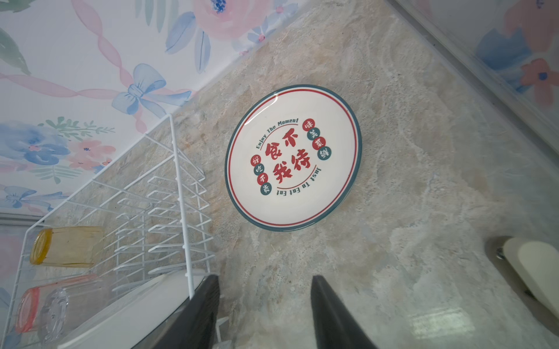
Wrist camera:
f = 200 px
From where the picture was taken, the lettered plate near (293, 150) is about 28.2 centimeters away.
The along-axis distance from the fingertips to the rack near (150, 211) works out to 25.9 centimeters.
Laterally, the rack lies away from the gripper tips by 22.3 centimeters to the left.
The lateral correction needed for the lettered plate is to the right.
